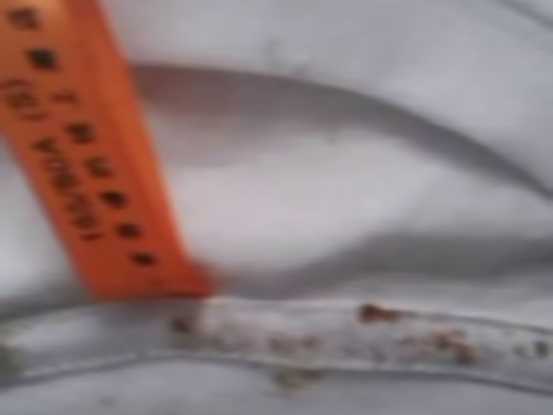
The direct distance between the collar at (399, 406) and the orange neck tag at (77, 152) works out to 0.060 metres.
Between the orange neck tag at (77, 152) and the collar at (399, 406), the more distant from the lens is the collar.
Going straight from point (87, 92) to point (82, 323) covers 0.039 metres.
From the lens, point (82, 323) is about 0.114 metres away.
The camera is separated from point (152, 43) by 0.101 metres.
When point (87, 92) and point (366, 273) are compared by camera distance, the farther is point (366, 273).
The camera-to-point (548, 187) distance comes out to 0.109 metres.
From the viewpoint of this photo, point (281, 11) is 0.101 metres away.
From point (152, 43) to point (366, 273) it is 0.041 metres.
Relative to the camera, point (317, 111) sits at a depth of 0.106 metres.
